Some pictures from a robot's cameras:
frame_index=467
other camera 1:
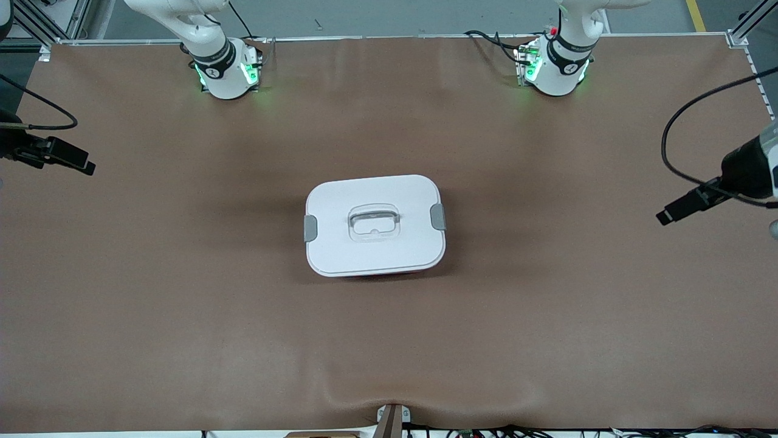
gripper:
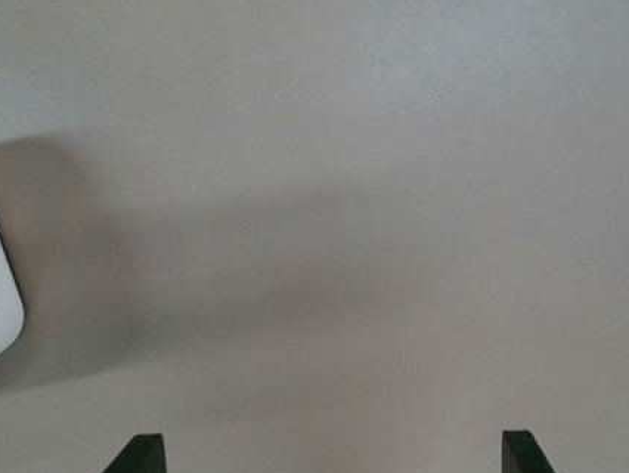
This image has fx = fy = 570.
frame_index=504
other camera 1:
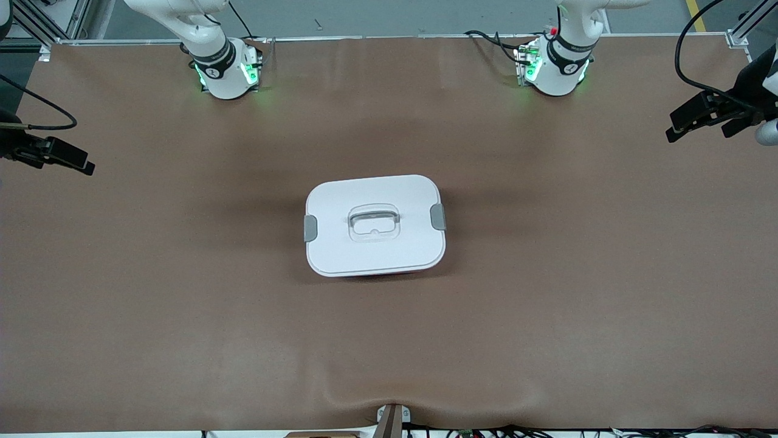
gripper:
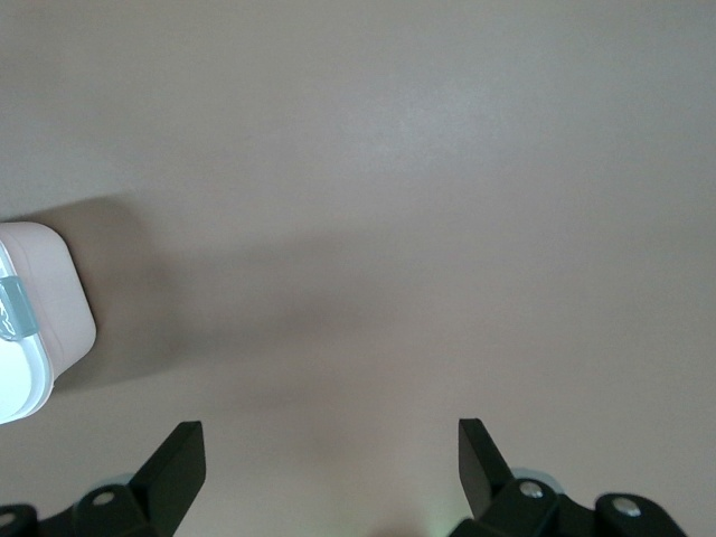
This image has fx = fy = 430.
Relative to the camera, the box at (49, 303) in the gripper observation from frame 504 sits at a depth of 19.8 in.
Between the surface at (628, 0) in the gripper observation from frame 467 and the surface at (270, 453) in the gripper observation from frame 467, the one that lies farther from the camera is the surface at (270, 453) in the gripper observation from frame 467.
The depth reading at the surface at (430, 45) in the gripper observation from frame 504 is 20.6 in.
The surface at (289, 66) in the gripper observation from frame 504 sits 20.9 in from the camera.
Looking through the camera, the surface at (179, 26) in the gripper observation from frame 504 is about 20.5 in away.
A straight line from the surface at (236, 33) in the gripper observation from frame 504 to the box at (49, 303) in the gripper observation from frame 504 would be 15.4 in long.
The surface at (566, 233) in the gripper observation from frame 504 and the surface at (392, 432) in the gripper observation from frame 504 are 14.7 in apart.
